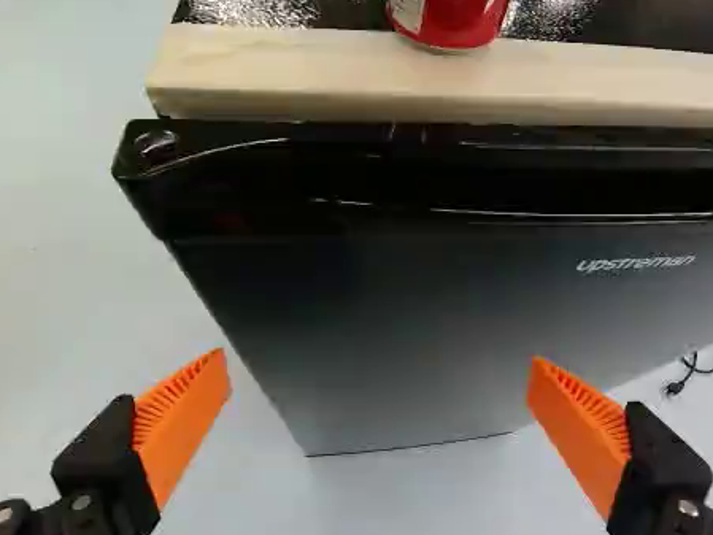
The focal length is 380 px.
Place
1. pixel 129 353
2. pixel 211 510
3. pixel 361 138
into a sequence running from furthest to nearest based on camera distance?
pixel 129 353, pixel 211 510, pixel 361 138

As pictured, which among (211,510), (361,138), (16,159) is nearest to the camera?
(361,138)

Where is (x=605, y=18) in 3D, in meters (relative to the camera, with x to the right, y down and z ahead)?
(0.151, -0.151, 0.224)

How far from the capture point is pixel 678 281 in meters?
0.237

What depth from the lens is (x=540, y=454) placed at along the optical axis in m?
0.838

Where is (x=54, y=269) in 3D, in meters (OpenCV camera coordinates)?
(-0.753, 0.007, 1.005)

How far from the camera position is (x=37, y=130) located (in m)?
1.286

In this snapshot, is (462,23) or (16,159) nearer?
(462,23)

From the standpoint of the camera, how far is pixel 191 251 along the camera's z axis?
185 mm

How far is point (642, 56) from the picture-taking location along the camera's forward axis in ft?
0.632

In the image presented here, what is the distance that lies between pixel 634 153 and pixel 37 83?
186.5 centimetres

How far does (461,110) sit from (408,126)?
25 mm

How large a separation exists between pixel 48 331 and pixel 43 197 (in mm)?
443

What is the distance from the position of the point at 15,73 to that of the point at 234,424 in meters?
1.546

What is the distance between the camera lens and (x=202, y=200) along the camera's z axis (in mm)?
171

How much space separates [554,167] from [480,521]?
0.840 m

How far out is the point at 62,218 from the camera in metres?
1.094

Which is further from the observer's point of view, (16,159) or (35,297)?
(16,159)

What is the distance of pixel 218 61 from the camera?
0.180 metres

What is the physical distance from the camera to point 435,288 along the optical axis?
0.224 m

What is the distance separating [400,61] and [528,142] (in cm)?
7.0

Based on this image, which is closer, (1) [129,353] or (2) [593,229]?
(2) [593,229]

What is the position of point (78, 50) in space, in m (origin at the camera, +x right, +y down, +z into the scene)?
(-1.058, -0.830, 1.550)
